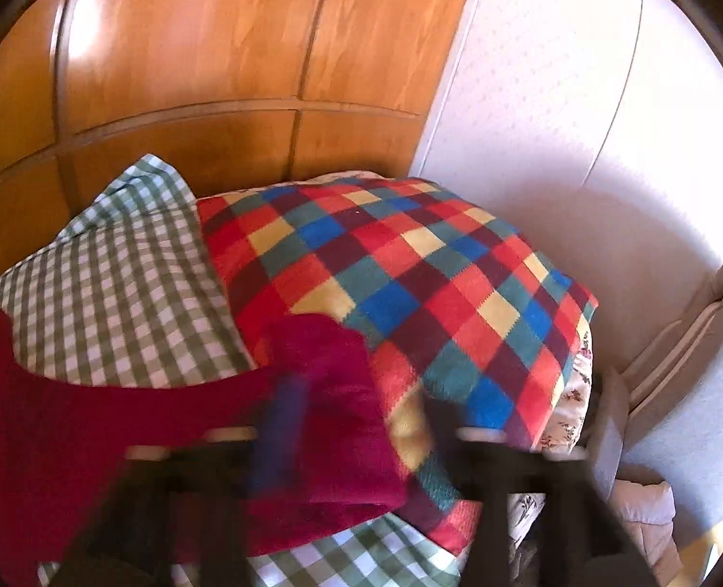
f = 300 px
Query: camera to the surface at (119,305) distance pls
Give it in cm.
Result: Roughly 25.0 cm from the viewpoint.
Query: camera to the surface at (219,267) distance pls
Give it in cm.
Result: Roughly 30.1 cm from the viewpoint.
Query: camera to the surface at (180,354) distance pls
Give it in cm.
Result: Roughly 24.1 cm from the viewpoint.
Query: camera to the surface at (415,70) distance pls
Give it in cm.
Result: Roughly 54.9 cm from the viewpoint.
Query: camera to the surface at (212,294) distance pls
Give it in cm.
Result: Roughly 29.8 cm from the viewpoint.
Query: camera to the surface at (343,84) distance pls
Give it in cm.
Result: Roughly 48.3 cm from the viewpoint.
